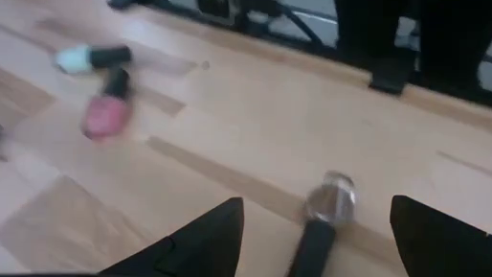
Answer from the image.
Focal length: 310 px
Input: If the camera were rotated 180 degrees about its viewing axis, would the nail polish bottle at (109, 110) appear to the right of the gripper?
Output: yes
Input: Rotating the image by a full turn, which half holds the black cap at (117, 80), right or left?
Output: left
